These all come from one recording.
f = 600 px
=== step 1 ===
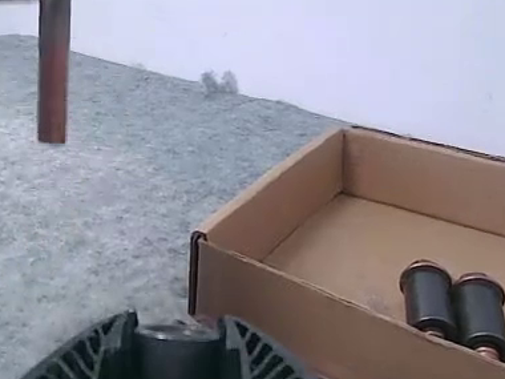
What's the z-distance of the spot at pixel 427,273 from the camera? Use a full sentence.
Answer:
The distance between the lens and the spot at pixel 427,273 is 26.1 centimeters.
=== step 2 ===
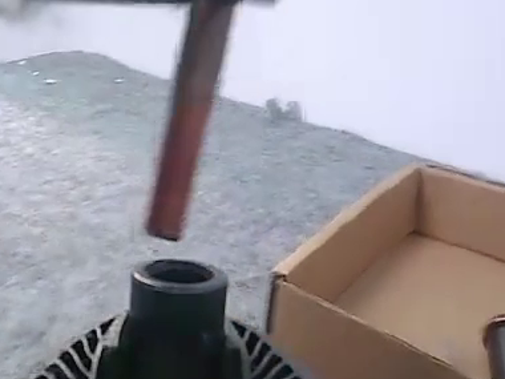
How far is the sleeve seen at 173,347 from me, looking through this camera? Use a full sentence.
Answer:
The distance from the camera to the sleeve seen at 173,347 is 11.4 centimeters.
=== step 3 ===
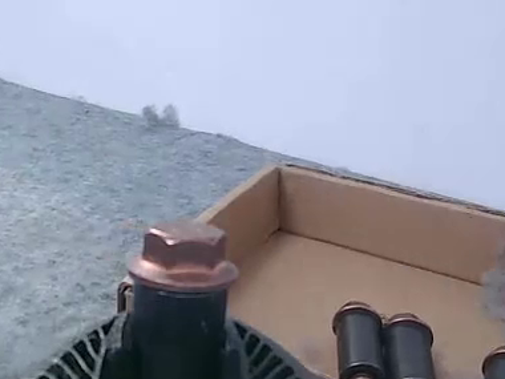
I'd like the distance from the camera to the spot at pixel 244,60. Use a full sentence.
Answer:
Looking through the camera, the spot at pixel 244,60 is about 49.6 centimeters away.
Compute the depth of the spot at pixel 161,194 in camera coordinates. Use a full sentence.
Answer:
Looking through the camera, the spot at pixel 161,194 is about 41.5 centimeters away.
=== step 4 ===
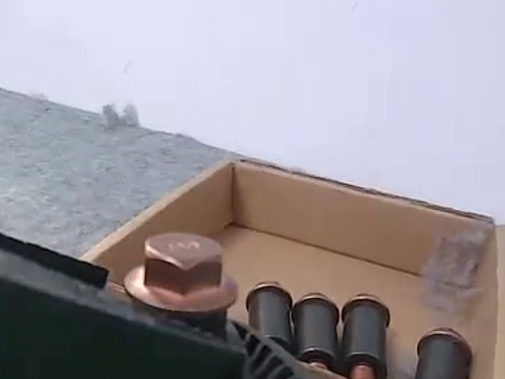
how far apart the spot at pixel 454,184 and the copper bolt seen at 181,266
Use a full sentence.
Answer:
The vector from the spot at pixel 454,184 to the copper bolt seen at 181,266 has a length of 38.0 centimeters.
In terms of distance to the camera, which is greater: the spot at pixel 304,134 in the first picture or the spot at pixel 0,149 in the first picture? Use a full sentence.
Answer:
Of the pair the spot at pixel 304,134 in the first picture and the spot at pixel 0,149 in the first picture, the one farther out is the spot at pixel 304,134 in the first picture.
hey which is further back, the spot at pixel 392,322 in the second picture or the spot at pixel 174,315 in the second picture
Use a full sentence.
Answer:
Between the spot at pixel 392,322 in the second picture and the spot at pixel 174,315 in the second picture, the more distant from the lens is the spot at pixel 392,322 in the second picture.
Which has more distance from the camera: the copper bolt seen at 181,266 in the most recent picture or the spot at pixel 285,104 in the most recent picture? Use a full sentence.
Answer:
Ranking the spot at pixel 285,104 in the most recent picture and the copper bolt seen at 181,266 in the most recent picture by depth, the farther comes out as the spot at pixel 285,104 in the most recent picture.
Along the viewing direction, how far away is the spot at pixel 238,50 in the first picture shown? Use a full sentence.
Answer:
Seen from the camera, the spot at pixel 238,50 in the first picture shown lies at a depth of 53.6 centimeters.
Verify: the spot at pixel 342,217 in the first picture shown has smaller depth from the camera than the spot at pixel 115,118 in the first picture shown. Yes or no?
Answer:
Yes
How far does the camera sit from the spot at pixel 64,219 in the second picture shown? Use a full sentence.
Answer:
The spot at pixel 64,219 in the second picture shown lies at roughly 34.7 centimeters from the camera.
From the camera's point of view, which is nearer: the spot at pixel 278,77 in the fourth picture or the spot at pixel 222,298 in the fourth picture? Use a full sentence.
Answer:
When the spot at pixel 278,77 in the fourth picture and the spot at pixel 222,298 in the fourth picture are compared by distance to the camera, the closer is the spot at pixel 222,298 in the fourth picture.
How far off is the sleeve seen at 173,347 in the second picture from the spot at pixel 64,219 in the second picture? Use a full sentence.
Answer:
distance from the spot at pixel 64,219 in the second picture to the sleeve seen at 173,347 in the second picture is roughly 25.2 centimeters
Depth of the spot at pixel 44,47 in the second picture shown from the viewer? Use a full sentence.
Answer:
In camera coordinates, the spot at pixel 44,47 in the second picture shown has a depth of 75.4 centimeters.
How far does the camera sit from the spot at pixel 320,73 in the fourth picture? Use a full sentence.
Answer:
The camera is separated from the spot at pixel 320,73 in the fourth picture by 46.7 centimeters.
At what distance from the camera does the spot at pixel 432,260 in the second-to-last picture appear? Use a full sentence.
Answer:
The spot at pixel 432,260 in the second-to-last picture sits 33.3 centimeters from the camera.
